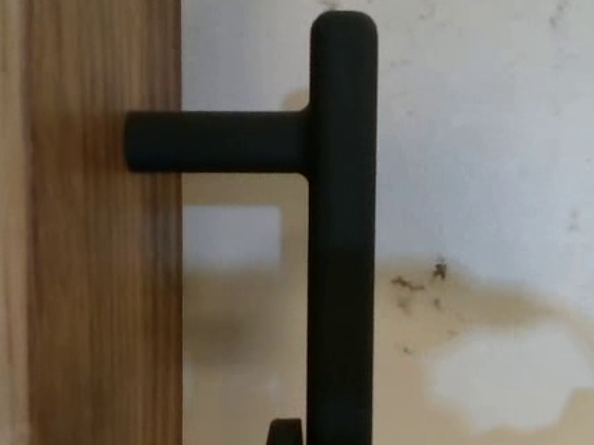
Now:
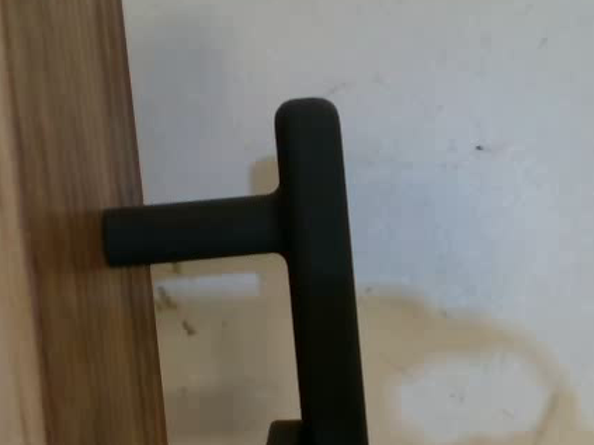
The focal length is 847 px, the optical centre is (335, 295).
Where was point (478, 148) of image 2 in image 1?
out of view
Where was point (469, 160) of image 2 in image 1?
out of view
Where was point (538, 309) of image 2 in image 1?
out of view
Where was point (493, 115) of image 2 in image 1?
out of view
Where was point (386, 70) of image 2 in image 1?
out of view
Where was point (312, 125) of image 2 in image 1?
moved
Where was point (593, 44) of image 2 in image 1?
out of view
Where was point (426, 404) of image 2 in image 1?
out of view
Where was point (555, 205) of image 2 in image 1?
out of view
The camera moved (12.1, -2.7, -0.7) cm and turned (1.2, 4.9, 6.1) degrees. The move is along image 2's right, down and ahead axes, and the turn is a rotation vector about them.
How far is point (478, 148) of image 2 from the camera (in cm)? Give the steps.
Match in image 1: out of view, so can't triangulate
Depth ~ 25.9 cm
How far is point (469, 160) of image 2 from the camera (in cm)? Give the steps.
Match in image 1: out of view, so can't triangulate
Depth ~ 25.9 cm
